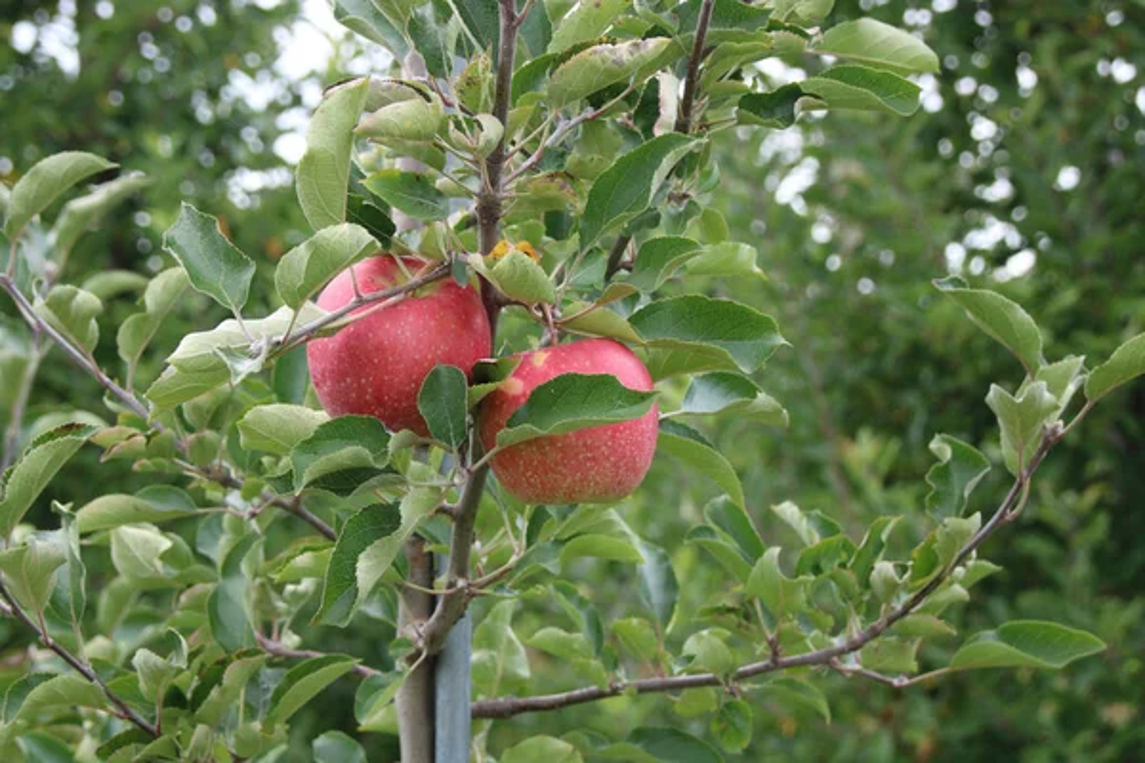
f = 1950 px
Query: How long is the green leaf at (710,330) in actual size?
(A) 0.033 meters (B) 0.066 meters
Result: B
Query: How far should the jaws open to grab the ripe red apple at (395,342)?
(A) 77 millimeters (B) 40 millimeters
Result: A
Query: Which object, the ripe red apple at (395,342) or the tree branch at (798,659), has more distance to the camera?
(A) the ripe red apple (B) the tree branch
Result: B
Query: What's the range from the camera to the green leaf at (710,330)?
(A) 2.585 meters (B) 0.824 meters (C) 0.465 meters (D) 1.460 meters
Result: B
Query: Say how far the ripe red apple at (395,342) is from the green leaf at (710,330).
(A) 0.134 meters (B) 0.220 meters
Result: A
